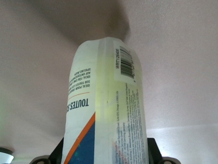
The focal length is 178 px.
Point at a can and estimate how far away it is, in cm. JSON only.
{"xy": [104, 115], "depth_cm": 11.7}
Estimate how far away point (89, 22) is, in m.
0.188
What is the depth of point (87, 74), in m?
0.136
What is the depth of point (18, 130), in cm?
43.4
